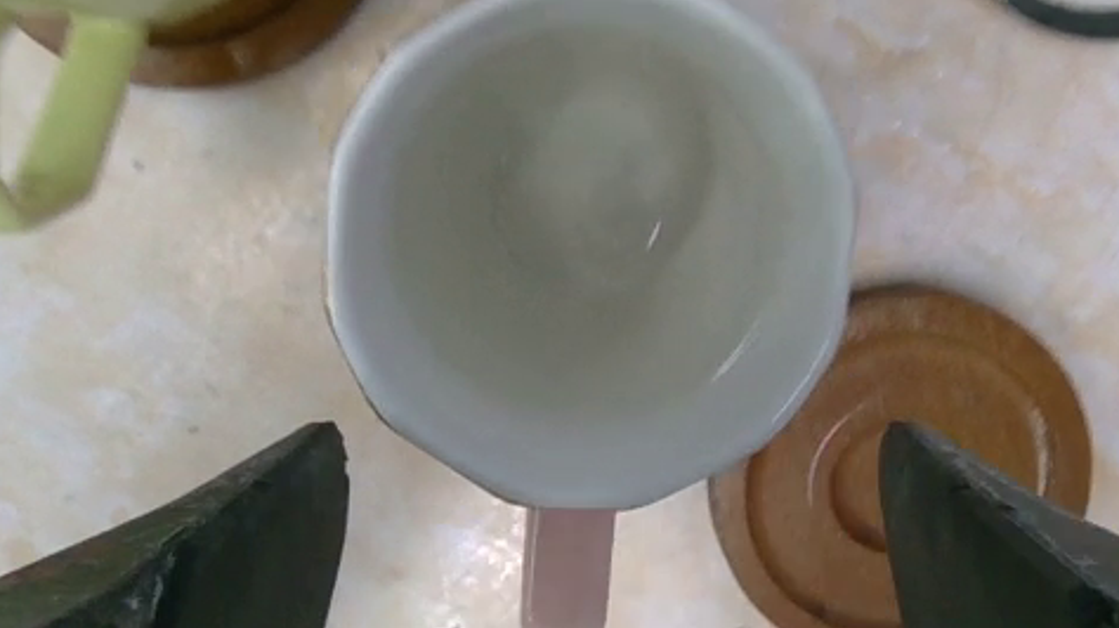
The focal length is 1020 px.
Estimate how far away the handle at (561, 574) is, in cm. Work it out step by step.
Physical size ~ 1.5 cm
Opposite edges: (525, 572), (607, 577)
Apparent size = sqrt((607 - 525)**2 + (577 - 572)**2) = 82 px
Distance from the camera = focal length * physical size / apparent size = 1020 * 1.5 / 82 = 18.7 cm
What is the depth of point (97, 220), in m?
0.266
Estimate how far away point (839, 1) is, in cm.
27.3
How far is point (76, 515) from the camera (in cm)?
27.9
